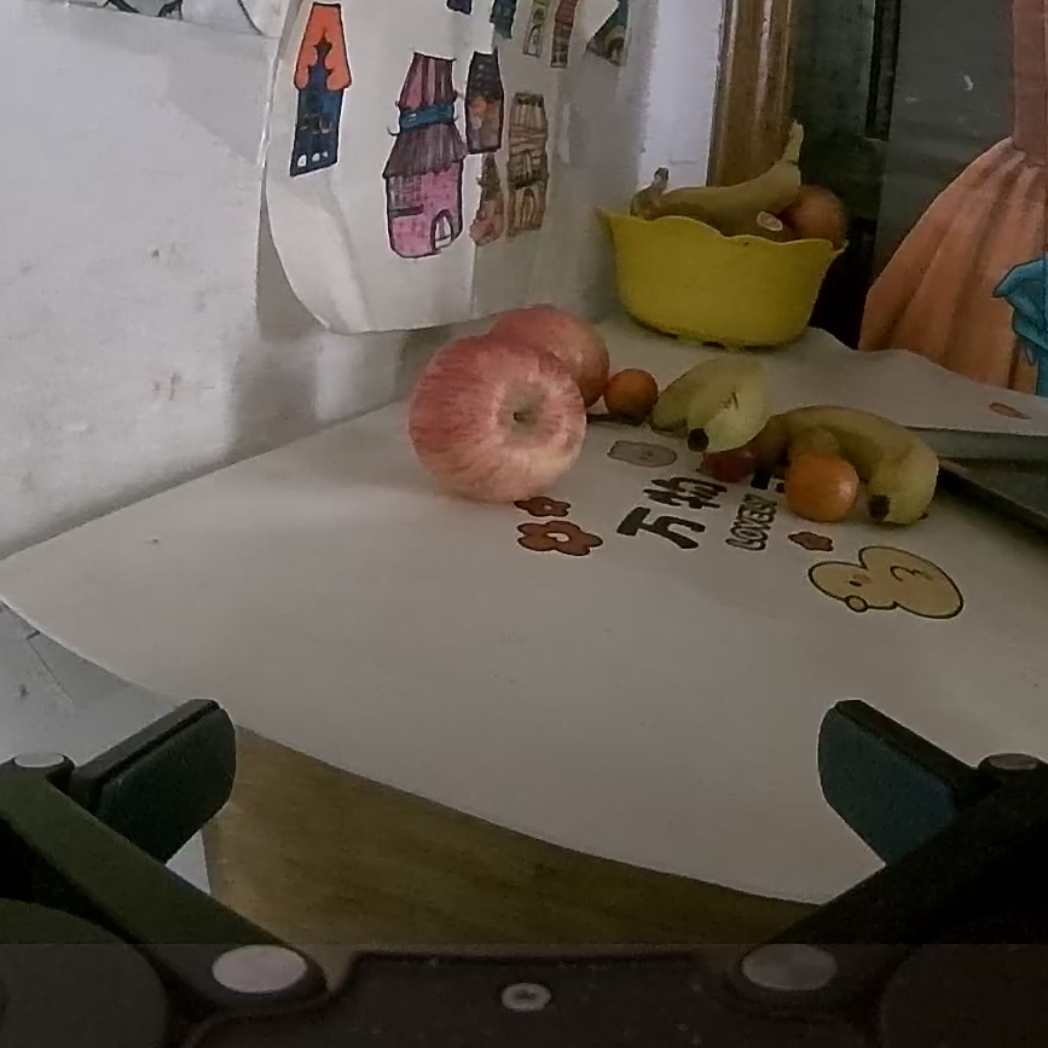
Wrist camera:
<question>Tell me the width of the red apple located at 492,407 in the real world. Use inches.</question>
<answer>The real-world width of the red apple located at 492,407 is close to 2.6in.</answer>
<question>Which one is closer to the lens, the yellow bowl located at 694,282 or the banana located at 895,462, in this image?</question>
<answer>Comparing the yellow bowl located at 694,282 and the banana located at 895,462, the smaller distance from the camera belongs to the banana.</answer>
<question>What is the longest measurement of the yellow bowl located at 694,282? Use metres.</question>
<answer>In real life, the yellow bowl located at 694,282 is about 0.167m long.</answer>
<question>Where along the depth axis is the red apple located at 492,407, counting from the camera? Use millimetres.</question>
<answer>Seen from the camera, the red apple located at 492,407 lies at a depth of 324mm.</answer>
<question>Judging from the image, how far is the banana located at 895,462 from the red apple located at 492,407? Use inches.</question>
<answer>The distance separating the banana located at 895,462 and the red apple located at 492,407 is roughly 7.3in.</answer>
